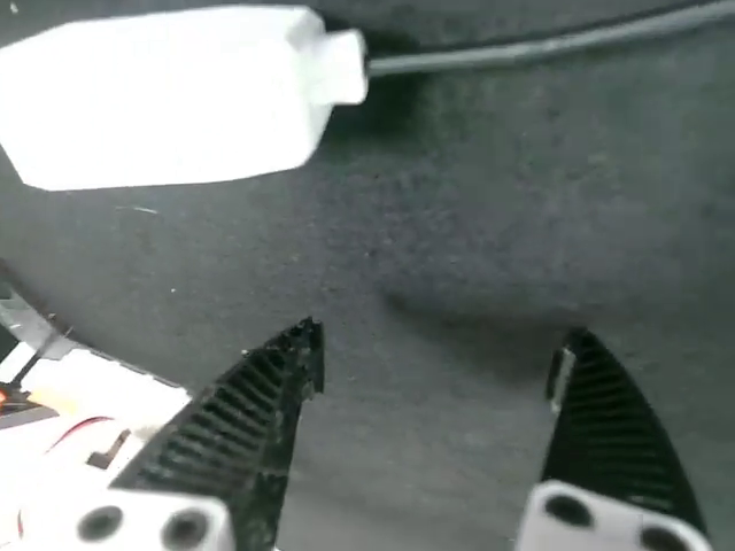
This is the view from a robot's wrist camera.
Q: Please report the distance between the lens and the white rectangular socket block located at column 161, row 98. [mm]
A: roughly 79mm
Q: Compare the depth of point column 464, row 421 and point column 447, row 26. Which is farther?
A: point column 464, row 421
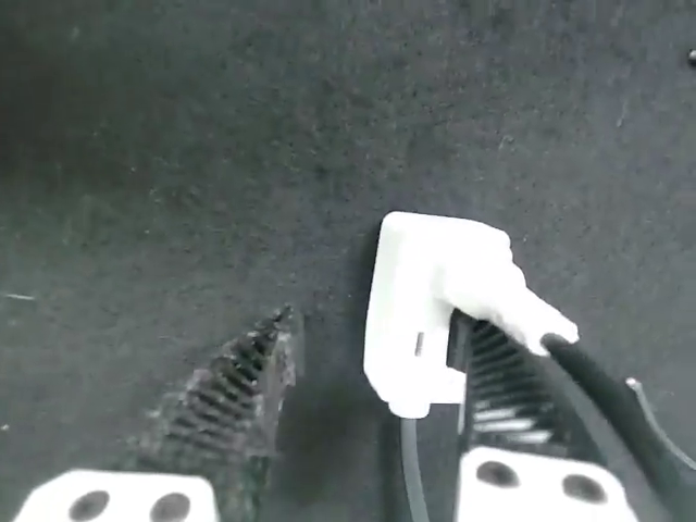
Q: Please report the distance between the lens and the white two-prong plug located at column 435, row 295. [mm]
A: roughly 126mm
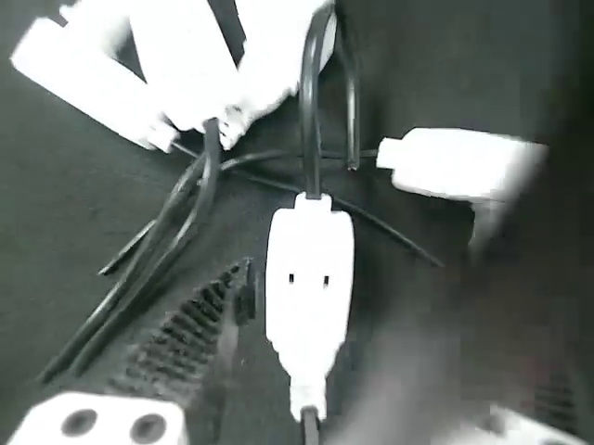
Q: Please report the distance between the lens and the white outlet socket located at column 308, row 288. [mm]
A: roughly 116mm
